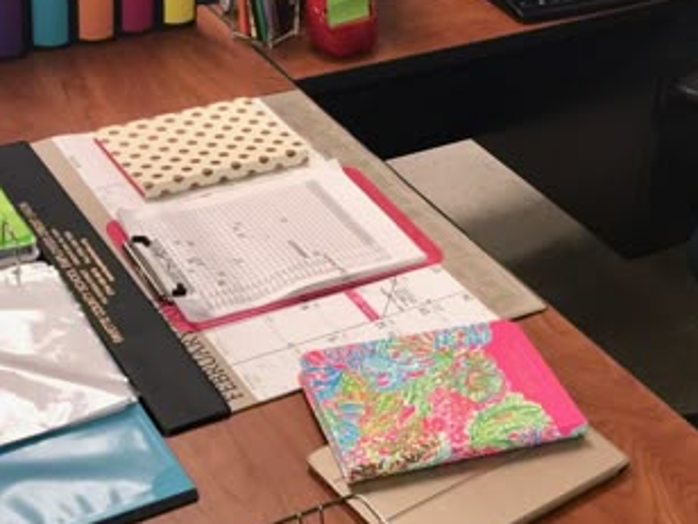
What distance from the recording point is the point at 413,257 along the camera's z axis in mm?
1502

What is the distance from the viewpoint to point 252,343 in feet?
4.55

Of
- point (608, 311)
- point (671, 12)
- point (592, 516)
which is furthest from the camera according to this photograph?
point (608, 311)

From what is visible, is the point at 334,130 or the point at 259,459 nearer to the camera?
the point at 259,459

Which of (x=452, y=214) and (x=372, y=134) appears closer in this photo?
(x=372, y=134)

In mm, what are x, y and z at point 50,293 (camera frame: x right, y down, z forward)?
(-308, 31, 1405)

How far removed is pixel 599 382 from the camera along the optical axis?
136 centimetres

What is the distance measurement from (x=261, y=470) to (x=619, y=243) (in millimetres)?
1618

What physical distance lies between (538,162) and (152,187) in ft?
4.70

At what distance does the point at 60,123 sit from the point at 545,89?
1.16 meters

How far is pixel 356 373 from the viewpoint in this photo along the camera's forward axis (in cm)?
131

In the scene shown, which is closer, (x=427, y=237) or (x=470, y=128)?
(x=427, y=237)

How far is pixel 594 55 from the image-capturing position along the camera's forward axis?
2445mm

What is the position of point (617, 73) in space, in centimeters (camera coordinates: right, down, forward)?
(51, -35, 246)

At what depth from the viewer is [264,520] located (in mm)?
1195

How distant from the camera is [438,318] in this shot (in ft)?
4.65

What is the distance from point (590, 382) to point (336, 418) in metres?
0.28

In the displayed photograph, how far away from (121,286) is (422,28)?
2.65 ft

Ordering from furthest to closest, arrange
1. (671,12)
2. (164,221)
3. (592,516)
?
(671,12) > (164,221) > (592,516)

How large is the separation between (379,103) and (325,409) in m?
1.23

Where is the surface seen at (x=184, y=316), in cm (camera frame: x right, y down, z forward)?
(-17, 6, 141)

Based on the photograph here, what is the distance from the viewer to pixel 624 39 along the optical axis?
239cm

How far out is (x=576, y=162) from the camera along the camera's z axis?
2731 millimetres
